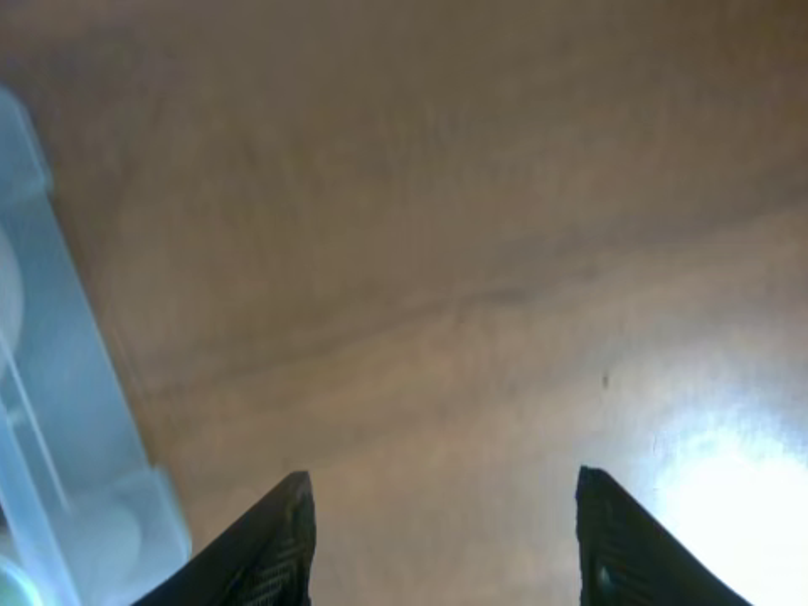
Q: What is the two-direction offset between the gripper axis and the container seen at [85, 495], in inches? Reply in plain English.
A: Move the gripper 7.7 inches to the left and 6.1 inches down.
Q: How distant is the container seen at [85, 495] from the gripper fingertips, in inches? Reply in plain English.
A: I'd put it at 11.7 inches.
